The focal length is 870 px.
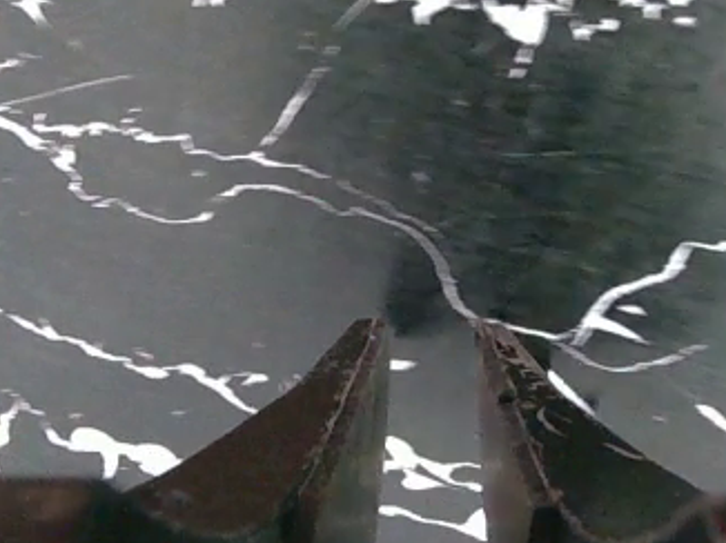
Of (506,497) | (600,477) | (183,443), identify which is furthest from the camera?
(183,443)

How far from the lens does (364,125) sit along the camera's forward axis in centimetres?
14.2

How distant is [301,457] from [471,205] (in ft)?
0.21

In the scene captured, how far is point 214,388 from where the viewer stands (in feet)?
0.58

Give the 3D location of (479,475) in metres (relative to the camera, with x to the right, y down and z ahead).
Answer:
(0.022, 0.039, 0.166)

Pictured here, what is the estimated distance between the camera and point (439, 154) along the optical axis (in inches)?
5.50

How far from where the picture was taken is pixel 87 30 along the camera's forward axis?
15.1 cm

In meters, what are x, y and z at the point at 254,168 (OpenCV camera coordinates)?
(-0.018, -0.018, 0.152)

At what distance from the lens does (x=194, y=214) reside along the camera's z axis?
161 millimetres

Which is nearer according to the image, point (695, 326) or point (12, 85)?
point (695, 326)

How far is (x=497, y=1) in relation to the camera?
0.413ft

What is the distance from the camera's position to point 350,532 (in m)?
0.11

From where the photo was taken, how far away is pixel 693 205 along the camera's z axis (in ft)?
0.42

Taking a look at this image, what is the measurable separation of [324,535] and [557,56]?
0.08 metres

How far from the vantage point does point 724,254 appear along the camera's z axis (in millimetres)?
131

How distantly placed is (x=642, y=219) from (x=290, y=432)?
69 millimetres

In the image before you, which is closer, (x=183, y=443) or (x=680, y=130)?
(x=680, y=130)

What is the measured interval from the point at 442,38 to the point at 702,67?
1.53 inches

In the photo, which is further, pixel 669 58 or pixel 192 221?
pixel 192 221

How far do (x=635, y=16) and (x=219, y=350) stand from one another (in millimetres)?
100

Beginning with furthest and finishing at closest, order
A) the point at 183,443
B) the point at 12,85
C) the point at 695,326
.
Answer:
the point at 183,443
the point at 12,85
the point at 695,326

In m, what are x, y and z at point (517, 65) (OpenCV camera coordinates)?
(0.024, -0.031, 0.129)
